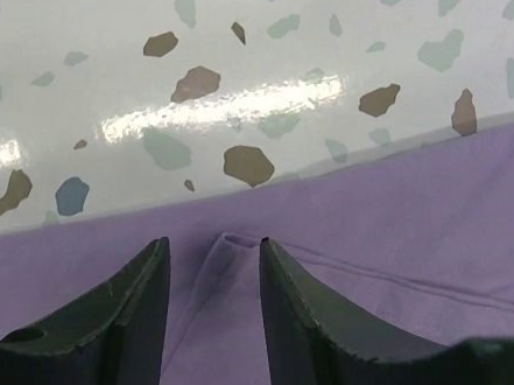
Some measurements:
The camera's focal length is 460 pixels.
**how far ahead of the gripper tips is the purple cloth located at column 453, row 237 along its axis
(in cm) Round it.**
About 3 cm

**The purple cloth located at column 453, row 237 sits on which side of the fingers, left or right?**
Right

